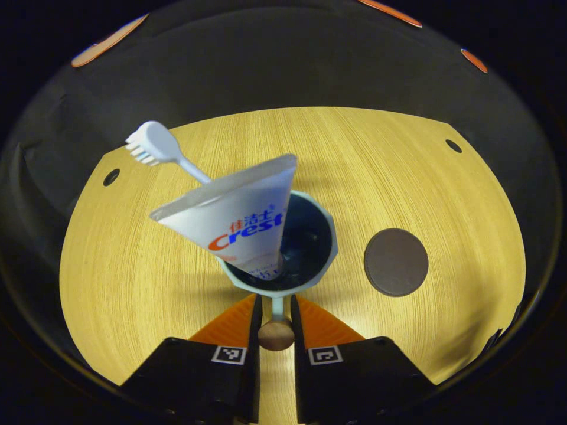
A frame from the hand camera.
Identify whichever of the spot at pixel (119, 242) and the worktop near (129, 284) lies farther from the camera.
spot at pixel (119, 242)
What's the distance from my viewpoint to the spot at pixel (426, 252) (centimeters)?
19.9
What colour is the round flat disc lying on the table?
Dark brown.
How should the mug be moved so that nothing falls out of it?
Grip the handle and keep it upright.
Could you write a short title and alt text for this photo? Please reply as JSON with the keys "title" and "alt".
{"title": "Toothbrush and Toothpaste in a Mug", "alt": "A gripper at the handle of a mug holding a toothbrush and a tube of Crest toothpaste on a wooden table, with a dark round disc nearby."}
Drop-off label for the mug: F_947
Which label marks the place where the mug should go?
The mug should go to the place labelled F_947.
